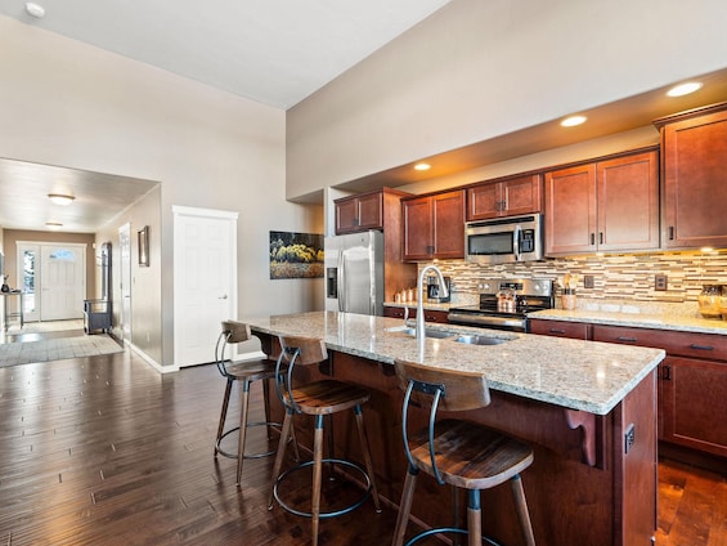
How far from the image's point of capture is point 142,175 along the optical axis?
4.62 meters

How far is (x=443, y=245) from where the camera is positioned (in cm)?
424

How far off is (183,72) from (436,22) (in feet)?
10.6

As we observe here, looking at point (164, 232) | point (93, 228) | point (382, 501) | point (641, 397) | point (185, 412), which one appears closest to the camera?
point (641, 397)

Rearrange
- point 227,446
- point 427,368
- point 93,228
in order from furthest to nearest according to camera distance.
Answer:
point 93,228 > point 227,446 > point 427,368

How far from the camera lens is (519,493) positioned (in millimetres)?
1253

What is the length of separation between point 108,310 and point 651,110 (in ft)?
31.2

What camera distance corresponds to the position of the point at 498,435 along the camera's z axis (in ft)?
4.64

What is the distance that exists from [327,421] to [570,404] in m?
1.68

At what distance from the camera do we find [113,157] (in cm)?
441

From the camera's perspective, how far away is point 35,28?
12.8 feet

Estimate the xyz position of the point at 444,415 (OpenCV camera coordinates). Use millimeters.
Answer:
(371, 651, 1724)

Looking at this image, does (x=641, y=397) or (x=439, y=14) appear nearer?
(x=641, y=397)

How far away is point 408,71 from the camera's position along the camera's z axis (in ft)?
13.1

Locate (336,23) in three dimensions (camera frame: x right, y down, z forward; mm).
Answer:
(-281, -2588, 3911)

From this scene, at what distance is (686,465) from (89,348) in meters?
7.79

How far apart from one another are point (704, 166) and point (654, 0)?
3.65ft

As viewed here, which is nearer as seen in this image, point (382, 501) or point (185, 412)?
point (382, 501)

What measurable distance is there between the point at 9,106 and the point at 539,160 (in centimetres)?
534

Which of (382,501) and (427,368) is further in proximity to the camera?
(382,501)

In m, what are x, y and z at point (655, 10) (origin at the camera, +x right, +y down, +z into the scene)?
(1.86, -1.67, 2.41)

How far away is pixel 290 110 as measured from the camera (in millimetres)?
5885

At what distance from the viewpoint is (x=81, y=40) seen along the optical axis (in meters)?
4.15
